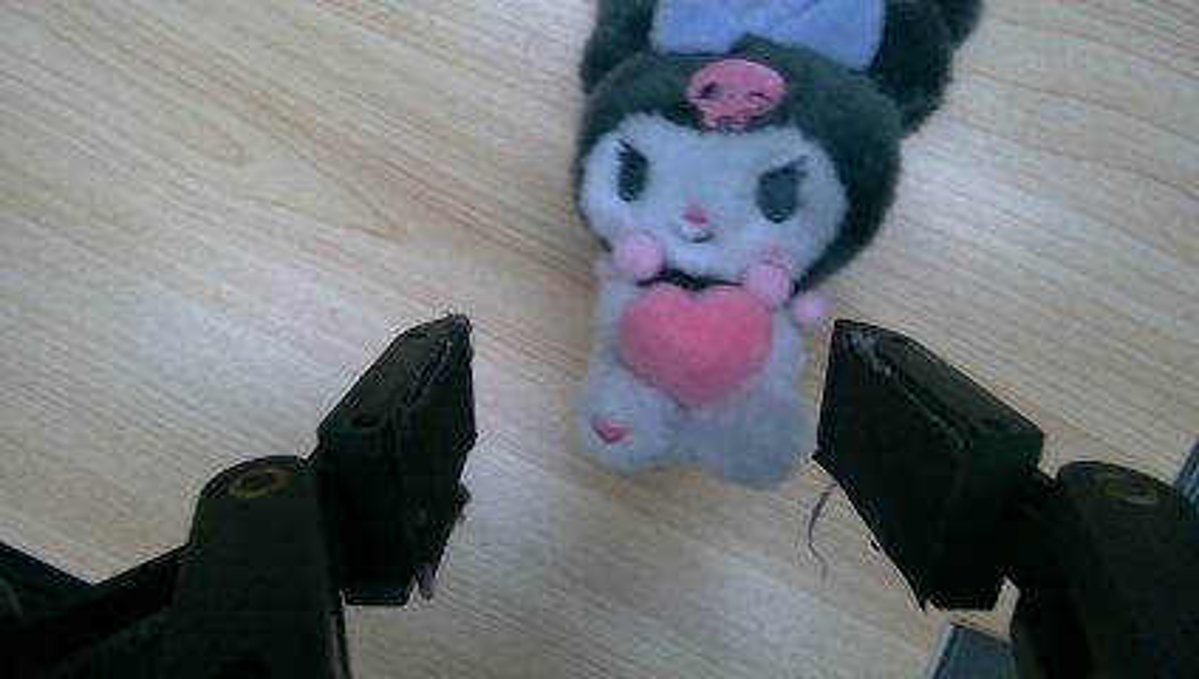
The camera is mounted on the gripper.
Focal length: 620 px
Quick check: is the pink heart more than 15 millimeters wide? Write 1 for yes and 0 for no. 1
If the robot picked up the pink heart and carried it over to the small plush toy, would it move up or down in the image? Up
